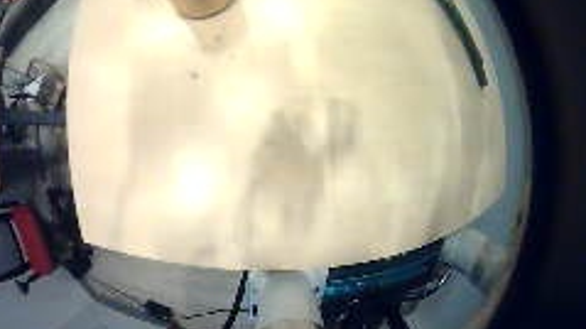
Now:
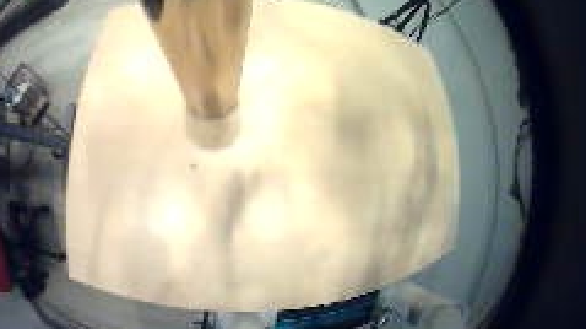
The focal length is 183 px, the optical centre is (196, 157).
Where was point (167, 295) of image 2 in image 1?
[182, 250]
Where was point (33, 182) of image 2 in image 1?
[66, 166]
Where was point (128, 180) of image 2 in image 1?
[122, 112]
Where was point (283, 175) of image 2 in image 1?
[316, 70]
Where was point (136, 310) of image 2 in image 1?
[176, 274]
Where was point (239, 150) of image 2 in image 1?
[249, 46]
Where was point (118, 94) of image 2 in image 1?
[105, 29]
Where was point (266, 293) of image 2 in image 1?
[311, 242]
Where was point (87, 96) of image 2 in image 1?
[76, 44]
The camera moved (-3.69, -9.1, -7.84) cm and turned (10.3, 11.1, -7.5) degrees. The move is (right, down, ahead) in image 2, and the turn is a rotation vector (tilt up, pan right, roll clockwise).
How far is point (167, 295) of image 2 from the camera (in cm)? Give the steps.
Match in image 1: (182, 250)
Lens distortion: too large to triangulate
Estimated depth ~ 31.2 cm
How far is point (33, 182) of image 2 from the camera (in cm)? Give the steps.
Match in image 1: (66, 166)
Lens distortion: too large to triangulate
Estimated depth ~ 117.5 cm
